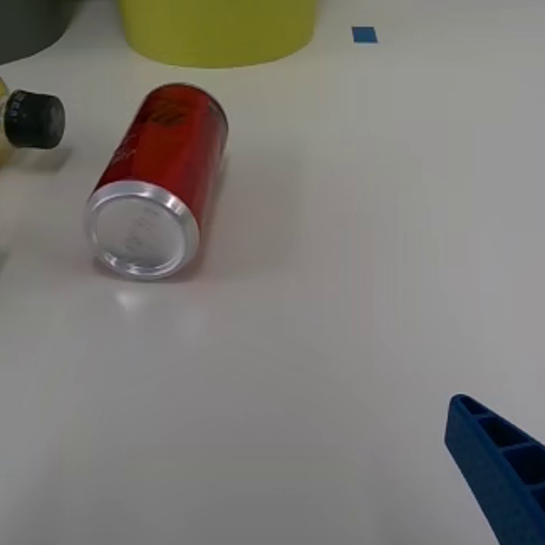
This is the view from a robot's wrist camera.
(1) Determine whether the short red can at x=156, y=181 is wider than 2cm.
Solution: yes
